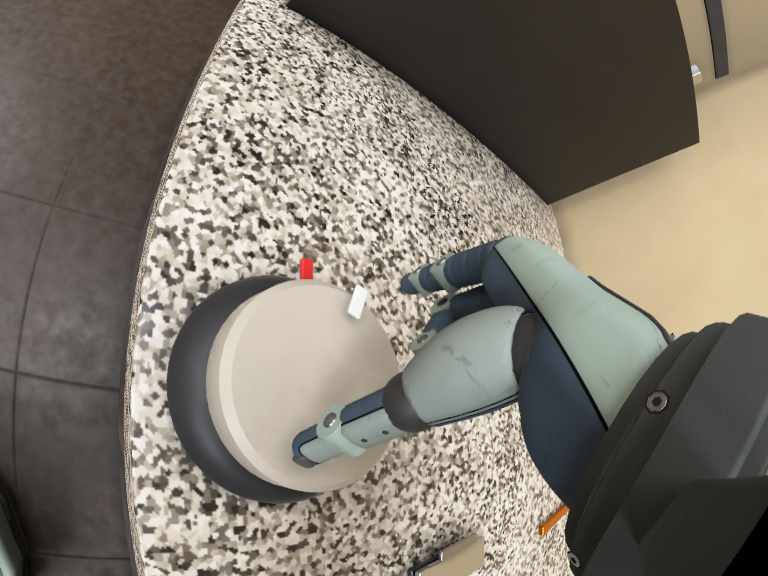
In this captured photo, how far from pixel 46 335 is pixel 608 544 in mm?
1089

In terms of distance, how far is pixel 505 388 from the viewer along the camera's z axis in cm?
7.6

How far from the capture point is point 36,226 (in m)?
0.65

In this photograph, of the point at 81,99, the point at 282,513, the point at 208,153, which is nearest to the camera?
the point at 282,513

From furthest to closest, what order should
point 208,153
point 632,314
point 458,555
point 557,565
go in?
point 557,565, point 458,555, point 208,153, point 632,314

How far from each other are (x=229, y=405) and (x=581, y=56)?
52.9cm

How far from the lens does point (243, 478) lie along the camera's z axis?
0.14 metres

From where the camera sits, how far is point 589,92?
16.13 inches

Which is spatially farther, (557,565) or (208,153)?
(557,565)

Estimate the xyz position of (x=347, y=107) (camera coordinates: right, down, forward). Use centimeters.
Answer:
(-3.5, -17.5, 31.3)

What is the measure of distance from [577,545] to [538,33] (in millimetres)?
482

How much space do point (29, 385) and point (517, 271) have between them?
1073mm

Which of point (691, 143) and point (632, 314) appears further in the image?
point (691, 143)

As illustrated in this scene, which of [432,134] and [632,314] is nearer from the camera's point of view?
[632,314]

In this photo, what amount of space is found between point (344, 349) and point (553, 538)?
466mm

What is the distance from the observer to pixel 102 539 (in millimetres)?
553

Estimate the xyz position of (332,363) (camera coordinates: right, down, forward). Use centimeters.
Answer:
(-2.4, 3.6, 16.5)

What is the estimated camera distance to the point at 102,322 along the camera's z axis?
2.471 ft

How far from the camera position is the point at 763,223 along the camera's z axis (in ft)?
1.31

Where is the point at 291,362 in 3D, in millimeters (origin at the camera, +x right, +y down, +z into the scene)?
(-41, 33, 150)

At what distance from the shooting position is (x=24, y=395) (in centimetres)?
53.8

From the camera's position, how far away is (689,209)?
53.0 cm

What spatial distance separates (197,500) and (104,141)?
4.006ft
